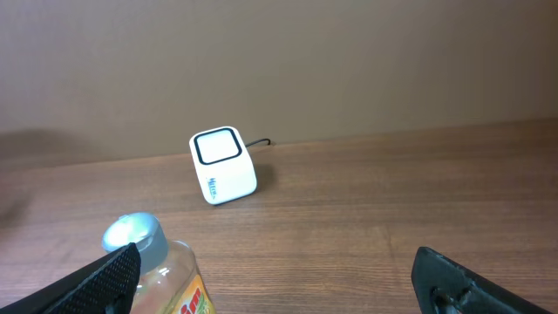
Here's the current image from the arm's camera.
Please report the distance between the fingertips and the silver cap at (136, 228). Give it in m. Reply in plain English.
From the fingertips, the distance to the silver cap at (136, 228) comes to 0.103 m.

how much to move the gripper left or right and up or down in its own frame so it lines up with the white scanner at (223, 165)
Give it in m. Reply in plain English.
The in-plane displacement from the gripper axis to the white scanner at (223, 165) amounts to 0.086 m to the left and 0.129 m down.

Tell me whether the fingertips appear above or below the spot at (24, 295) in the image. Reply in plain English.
The fingertips appear above the spot at (24, 295) in the image.

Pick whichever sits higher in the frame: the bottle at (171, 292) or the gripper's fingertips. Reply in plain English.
The gripper's fingertips are higher in the frame.

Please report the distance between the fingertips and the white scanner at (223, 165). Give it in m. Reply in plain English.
From the fingertips, the distance to the white scanner at (223, 165) comes to 0.367 m.

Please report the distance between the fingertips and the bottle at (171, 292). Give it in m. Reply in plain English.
From the fingertips, the distance to the bottle at (171, 292) comes to 0.108 m.

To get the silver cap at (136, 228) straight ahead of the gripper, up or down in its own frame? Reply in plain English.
In the gripper frame, pointing straight at the silver cap at (136, 228) requires the gripper to move down.

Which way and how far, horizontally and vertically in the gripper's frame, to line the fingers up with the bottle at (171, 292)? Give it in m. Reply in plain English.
To line the gripper up with the bottle at (171, 292) in its own frame, it should move 0.063 m to the left and 0.074 m down.

